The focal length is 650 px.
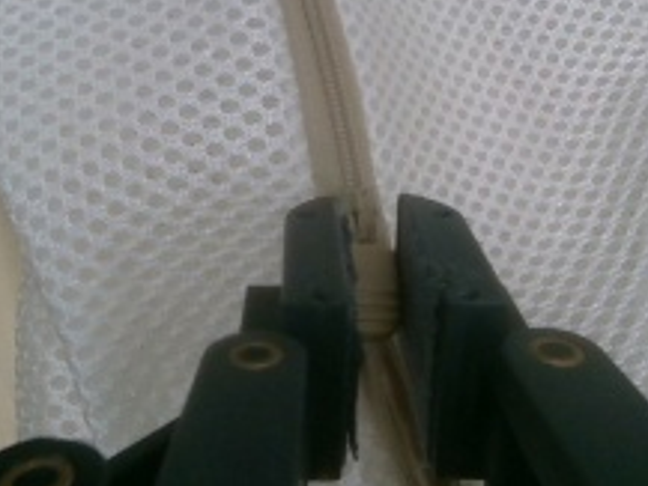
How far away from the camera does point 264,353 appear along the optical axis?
0.241 ft

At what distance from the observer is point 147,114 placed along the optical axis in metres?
0.110

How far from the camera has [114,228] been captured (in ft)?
0.349

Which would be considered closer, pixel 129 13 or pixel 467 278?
pixel 467 278

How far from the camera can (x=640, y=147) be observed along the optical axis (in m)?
0.144

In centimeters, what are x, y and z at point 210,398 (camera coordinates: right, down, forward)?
(-1.1, 1.5, 6.5)

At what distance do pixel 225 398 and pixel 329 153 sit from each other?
0.192 feet

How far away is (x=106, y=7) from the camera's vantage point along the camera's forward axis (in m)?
0.113

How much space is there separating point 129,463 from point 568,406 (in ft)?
0.142

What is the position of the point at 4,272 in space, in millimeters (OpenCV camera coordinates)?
(-80, 7, 160)

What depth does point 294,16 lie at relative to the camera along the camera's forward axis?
4.55 inches

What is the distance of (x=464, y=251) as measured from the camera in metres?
0.087

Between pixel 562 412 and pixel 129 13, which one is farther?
pixel 129 13

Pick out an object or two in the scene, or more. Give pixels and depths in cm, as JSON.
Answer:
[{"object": "cream zipper", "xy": [321, 73], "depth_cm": 11.7}]

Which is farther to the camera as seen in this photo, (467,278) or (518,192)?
(518,192)

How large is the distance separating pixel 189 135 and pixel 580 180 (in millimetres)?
88

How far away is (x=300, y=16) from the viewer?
0.116 metres

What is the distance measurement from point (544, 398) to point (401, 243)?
1.38 inches
